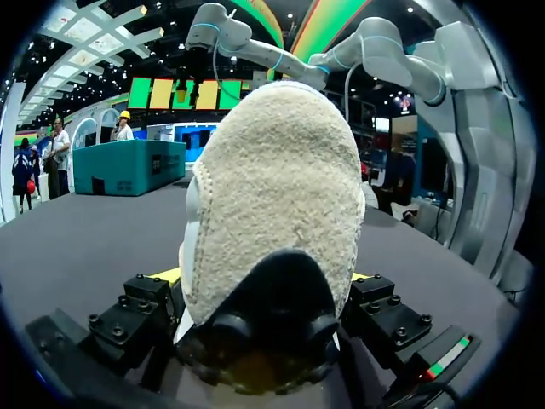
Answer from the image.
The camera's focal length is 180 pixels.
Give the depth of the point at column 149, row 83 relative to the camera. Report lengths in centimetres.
384.6
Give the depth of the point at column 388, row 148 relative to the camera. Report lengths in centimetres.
369.7
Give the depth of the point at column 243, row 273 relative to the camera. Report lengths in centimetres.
5.1
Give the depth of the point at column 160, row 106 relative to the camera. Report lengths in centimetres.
428.1
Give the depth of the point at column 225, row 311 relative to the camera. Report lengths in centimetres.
4.9
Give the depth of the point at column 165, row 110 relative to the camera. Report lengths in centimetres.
434.8
